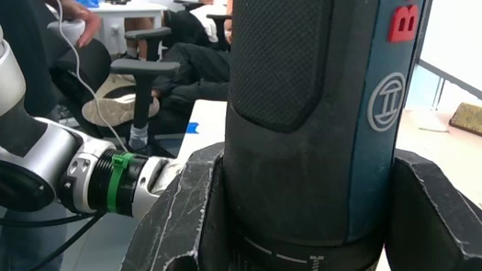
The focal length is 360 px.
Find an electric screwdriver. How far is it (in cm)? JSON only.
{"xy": [325, 33], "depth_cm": 5.7}
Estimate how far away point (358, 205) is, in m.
0.070
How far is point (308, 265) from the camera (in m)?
0.073
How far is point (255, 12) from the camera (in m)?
0.062
